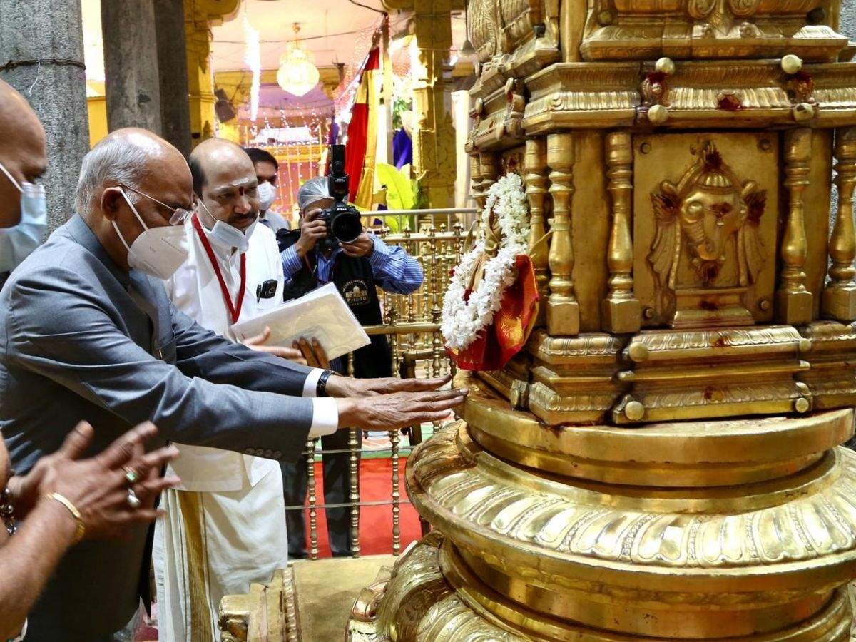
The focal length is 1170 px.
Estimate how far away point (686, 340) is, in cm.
205.1
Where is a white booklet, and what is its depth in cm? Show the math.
Location: (309, 322)
Opposite edges: (232, 326), (359, 322)
Size in the image = sqrt((359 - 232)^2 + (326 - 322)^2) = 127 px
Physical size: about 31.6 cm
Depth = focal length * physical size / size in the image = 1170 * 31.6 / 127 = 291.1 cm
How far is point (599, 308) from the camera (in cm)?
208.9
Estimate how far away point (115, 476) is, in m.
1.950
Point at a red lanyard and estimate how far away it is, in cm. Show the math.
Location: (219, 275)
Opposite edges: (195, 214), (240, 315)
Size in the image = sqrt((240 - 195)^2 + (315 - 214)^2) = 111 px
Physical size: about 29.7 cm
Depth = focal length * physical size / size in the image = 1170 * 29.7 / 111 = 313.1 cm
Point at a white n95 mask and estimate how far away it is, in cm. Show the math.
Location: (155, 247)
Opposite edges: (119, 189), (178, 267)
Size in the image = sqrt((178 - 119)^2 + (267 - 189)^2) = 98 px
Physical size: about 20.7 cm
Depth = focal length * physical size / size in the image = 1170 * 20.7 / 98 = 247.1 cm
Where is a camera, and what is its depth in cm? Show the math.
Location: (339, 208)
Opposite edges: (337, 145), (338, 245)
Size in the image = sqrt((338 - 337)^2 + (245 - 145)^2) = 100 px
Physical size: about 30.8 cm
Depth = focal length * physical size / size in the image = 1170 * 30.8 / 100 = 360.4 cm
